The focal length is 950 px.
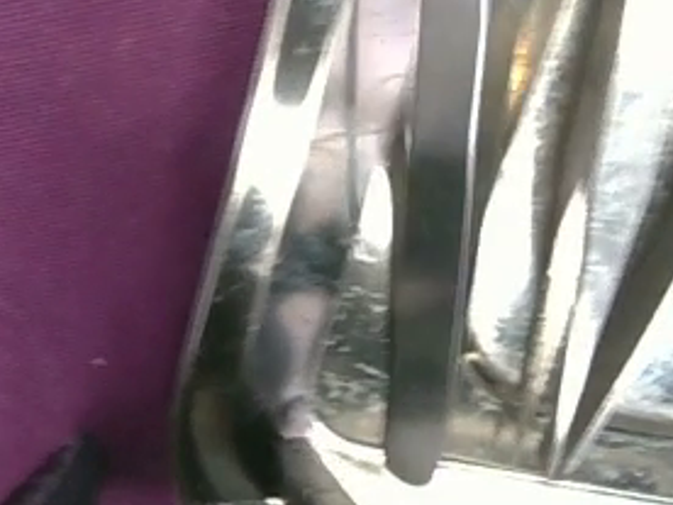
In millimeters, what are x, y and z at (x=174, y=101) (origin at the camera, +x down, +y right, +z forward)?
(-20, -22, 127)

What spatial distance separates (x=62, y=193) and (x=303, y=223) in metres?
0.034

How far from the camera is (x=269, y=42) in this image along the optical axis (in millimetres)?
125

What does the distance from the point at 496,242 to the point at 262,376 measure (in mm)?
40

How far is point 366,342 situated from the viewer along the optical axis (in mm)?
145

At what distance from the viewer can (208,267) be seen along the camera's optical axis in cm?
13.6

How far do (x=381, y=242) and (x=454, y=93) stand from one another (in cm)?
2.3

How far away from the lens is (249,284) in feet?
0.453

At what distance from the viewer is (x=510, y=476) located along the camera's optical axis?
0.518 feet

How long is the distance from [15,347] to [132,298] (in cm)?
1.9

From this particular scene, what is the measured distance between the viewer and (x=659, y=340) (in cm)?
15.2

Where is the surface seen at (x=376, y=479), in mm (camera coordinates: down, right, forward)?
(37, 6, 154)

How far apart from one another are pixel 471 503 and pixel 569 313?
0.120ft

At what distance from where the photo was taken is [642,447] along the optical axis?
16.0cm

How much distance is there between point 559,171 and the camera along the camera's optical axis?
13.9 cm

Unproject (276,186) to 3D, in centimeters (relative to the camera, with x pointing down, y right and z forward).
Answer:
(-0.9, -0.9, 13.2)

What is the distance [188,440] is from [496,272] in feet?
0.174

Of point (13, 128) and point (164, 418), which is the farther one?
point (164, 418)

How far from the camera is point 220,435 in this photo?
5.72 inches
